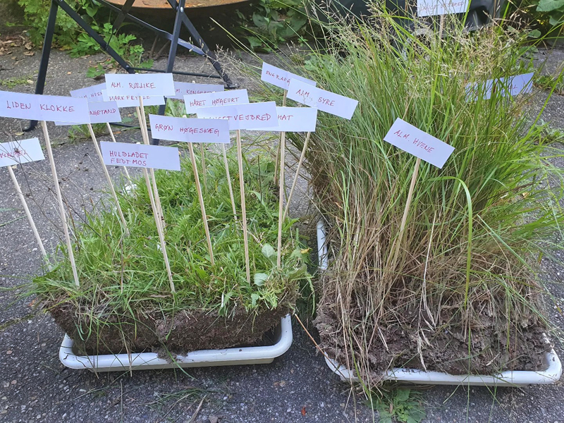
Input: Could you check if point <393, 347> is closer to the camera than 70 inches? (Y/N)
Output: Y.
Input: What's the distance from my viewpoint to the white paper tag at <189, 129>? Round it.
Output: About 29 inches.
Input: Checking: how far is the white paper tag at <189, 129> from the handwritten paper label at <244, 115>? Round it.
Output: About 3 inches.
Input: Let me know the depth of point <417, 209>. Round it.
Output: About 34 inches.
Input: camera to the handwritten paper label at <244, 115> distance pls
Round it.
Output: About 30 inches.
